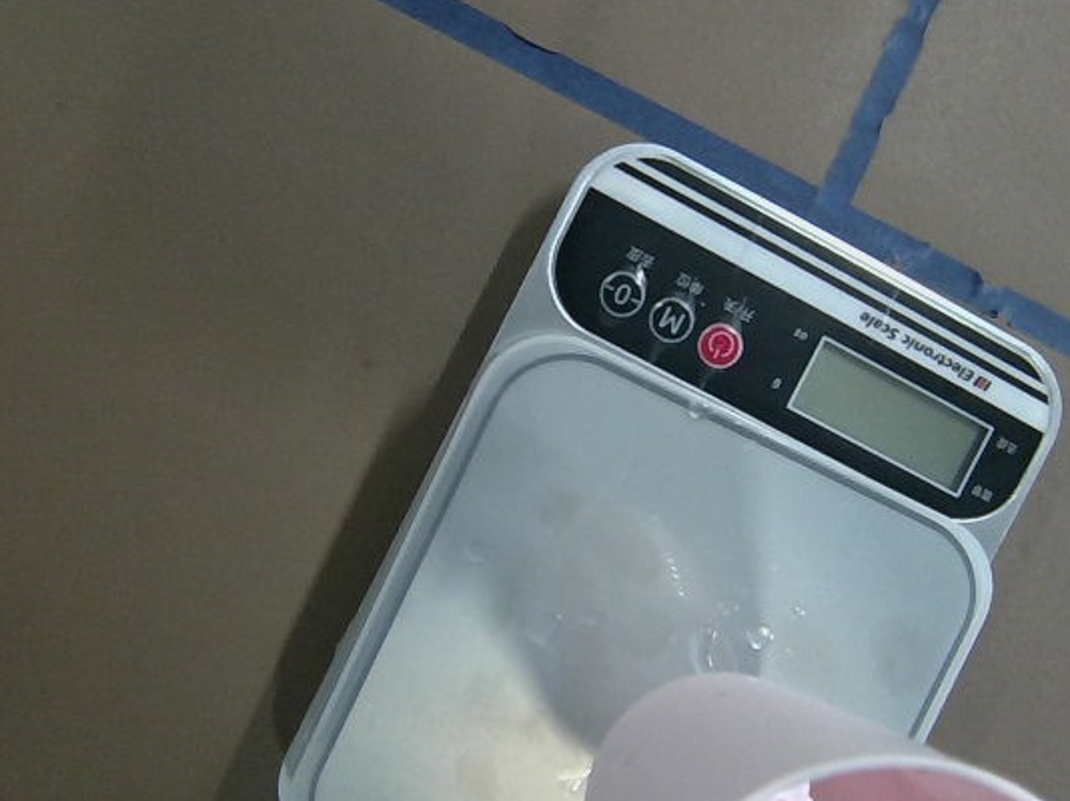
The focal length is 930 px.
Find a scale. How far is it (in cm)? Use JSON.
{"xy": [736, 451], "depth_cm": 23.3}
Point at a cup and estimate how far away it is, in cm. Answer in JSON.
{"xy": [736, 791], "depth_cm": 15.9}
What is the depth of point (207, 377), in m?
0.252
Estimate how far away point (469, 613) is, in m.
0.230
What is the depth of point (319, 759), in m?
0.230
